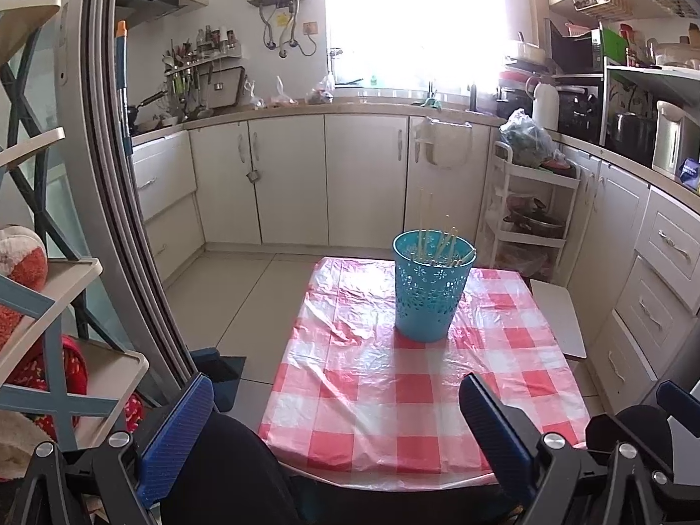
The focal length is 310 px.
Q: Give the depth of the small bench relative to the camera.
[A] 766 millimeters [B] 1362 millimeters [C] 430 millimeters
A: [C]
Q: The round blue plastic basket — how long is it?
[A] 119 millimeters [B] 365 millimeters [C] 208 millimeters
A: [C]
